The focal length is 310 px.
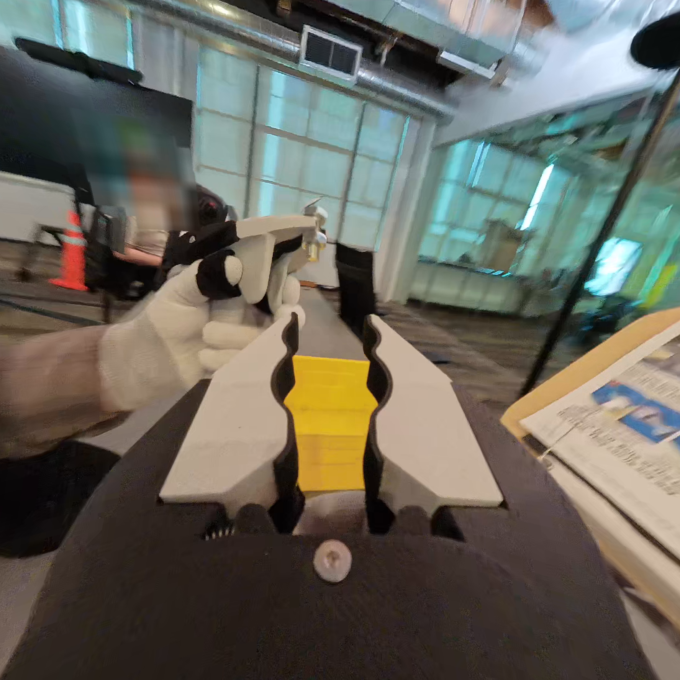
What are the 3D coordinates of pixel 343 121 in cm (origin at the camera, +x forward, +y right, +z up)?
(467.9, 3.4, 322.6)

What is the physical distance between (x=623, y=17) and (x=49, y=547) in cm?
386.1

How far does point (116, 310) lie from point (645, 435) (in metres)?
3.173

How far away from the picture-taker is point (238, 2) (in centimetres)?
353.8

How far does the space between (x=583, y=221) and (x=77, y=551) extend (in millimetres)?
6633

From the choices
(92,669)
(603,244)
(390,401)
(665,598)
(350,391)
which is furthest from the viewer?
(603,244)

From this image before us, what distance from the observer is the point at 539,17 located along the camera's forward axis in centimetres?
306.6

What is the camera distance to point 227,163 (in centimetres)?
444.9

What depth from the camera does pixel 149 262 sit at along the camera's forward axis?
1.843 m

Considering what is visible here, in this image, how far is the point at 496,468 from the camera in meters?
0.069

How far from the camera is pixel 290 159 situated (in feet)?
15.323

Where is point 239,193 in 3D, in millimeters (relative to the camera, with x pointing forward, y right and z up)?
(4621, -1517, 2175)

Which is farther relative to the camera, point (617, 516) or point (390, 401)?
point (617, 516)

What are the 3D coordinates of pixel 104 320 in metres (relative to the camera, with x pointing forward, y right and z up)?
(1.671, -1.306, 0.107)

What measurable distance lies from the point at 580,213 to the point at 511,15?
3.421m

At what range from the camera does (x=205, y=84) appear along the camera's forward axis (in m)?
4.050

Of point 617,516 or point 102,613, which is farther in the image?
point 617,516

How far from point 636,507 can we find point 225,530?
0.939 feet

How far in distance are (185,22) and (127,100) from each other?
1365mm

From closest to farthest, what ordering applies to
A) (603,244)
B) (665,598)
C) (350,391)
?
(665,598) < (350,391) < (603,244)

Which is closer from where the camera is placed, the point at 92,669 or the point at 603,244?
the point at 92,669

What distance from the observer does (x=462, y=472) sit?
2.67 inches

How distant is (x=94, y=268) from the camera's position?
1636 mm
